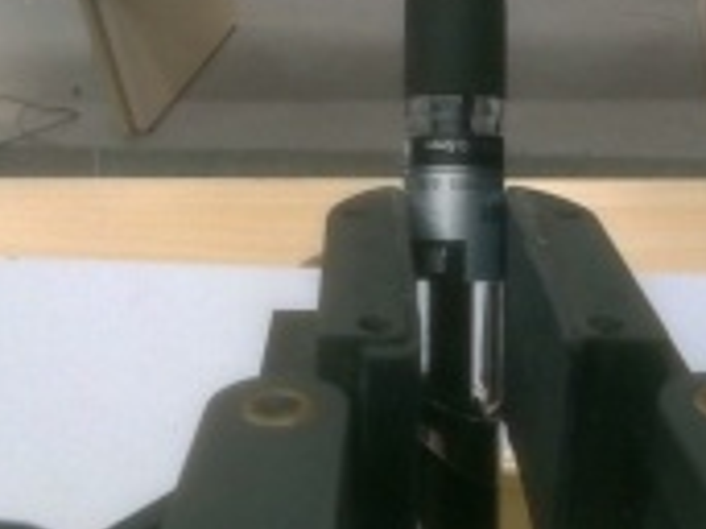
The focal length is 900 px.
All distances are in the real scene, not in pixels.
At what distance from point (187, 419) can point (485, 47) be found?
10.37 inches

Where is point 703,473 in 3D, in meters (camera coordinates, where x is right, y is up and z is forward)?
(0.024, -0.014, 0.062)

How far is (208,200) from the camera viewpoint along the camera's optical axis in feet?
1.541

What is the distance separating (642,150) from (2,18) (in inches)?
72.31

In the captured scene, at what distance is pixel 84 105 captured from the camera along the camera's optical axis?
2.047 m

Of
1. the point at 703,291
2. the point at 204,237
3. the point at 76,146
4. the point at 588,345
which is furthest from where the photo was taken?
the point at 76,146

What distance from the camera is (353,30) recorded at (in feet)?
7.214

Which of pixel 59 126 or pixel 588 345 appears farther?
pixel 59 126

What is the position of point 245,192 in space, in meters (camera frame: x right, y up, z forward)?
(-0.056, 0.039, 0.473)

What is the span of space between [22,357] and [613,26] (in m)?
1.991

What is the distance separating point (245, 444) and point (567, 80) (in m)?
1.969

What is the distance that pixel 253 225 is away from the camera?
44.7 cm

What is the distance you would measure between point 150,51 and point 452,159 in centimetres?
188.5

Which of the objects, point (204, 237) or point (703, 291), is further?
point (204, 237)

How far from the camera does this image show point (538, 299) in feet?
0.262

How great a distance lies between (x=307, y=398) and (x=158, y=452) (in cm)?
26.4

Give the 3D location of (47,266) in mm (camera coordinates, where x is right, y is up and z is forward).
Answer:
(-139, 0, 413)

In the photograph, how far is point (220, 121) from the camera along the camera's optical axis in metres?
1.912

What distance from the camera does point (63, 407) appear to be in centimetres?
34.3

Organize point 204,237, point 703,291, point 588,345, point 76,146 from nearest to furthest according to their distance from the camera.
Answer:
point 588,345, point 703,291, point 204,237, point 76,146

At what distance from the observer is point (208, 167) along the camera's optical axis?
1780mm

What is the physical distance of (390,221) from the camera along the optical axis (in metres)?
0.092

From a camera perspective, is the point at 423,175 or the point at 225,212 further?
the point at 225,212
